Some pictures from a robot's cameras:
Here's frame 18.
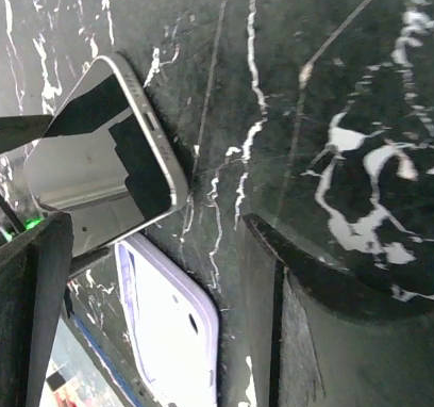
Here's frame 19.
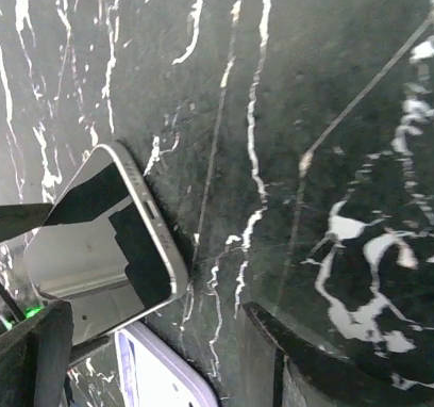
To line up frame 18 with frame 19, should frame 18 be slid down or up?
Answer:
down
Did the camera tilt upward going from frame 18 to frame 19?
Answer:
yes
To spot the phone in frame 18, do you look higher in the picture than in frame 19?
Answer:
yes
